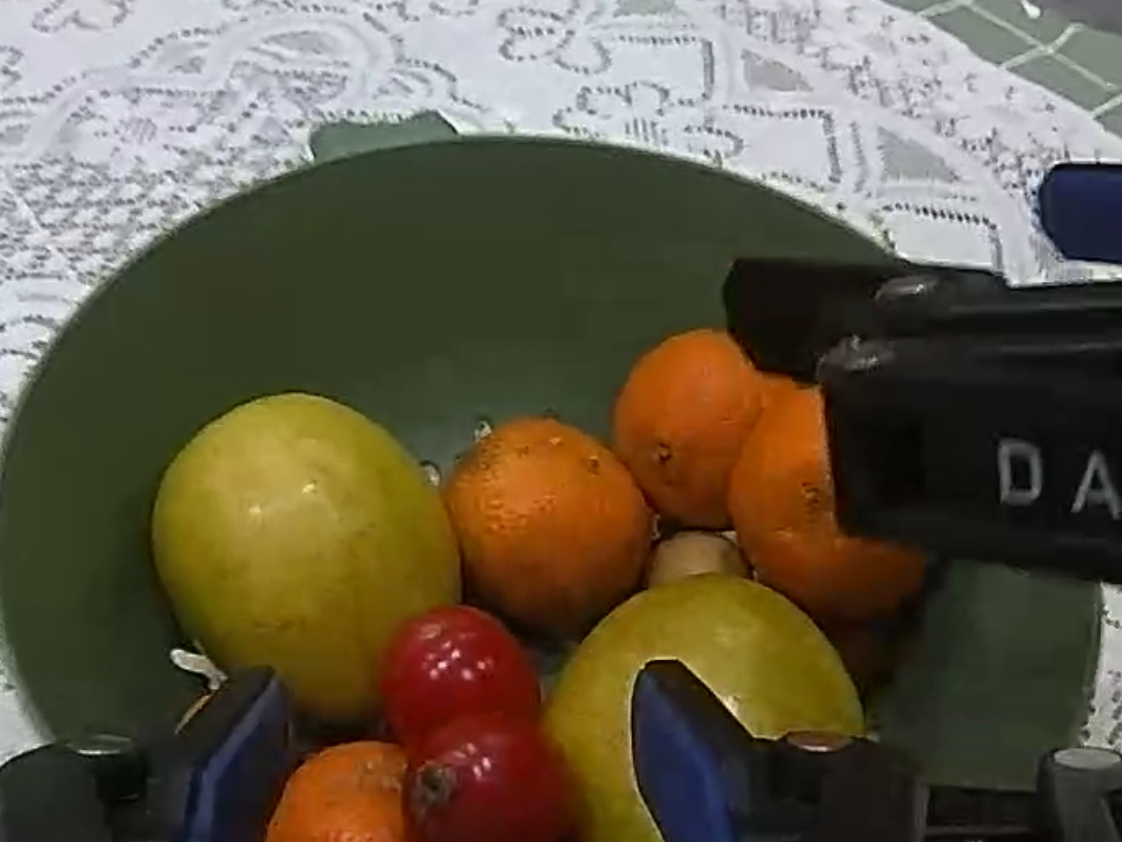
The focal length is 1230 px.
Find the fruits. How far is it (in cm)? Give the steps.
Location: (451, 619)
Endpoints: (380, 683), (531, 658)
Size in pixels = √((531 − 380)² + (683 − 658)²) = 153 px
Physical size ≈ 2.7 cm
Distance = focal length × physical size / size in pixels = 1230 × 2.7 / 153 = 21.7 cm
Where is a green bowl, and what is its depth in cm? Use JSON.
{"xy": [386, 274], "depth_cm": 27.5}
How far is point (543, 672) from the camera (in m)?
0.26
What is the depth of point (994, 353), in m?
0.11
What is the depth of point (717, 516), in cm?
26.2
